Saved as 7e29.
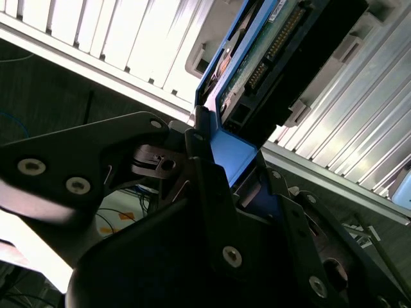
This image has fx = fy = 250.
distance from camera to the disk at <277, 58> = 110 millimeters
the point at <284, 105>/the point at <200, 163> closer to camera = the point at <200, 163>
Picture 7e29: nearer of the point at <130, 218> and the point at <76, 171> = the point at <76, 171>
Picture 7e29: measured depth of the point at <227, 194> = 87 millimeters
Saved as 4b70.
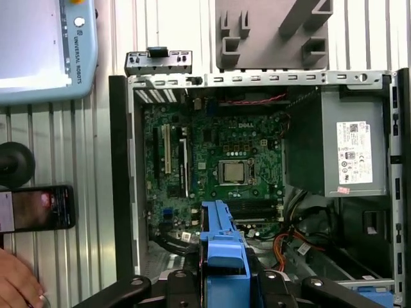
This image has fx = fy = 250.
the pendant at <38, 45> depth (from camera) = 430 millimeters
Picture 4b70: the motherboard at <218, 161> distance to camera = 449 millimeters
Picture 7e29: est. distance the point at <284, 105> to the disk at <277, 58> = 22 millimeters
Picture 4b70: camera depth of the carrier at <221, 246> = 126 millimeters
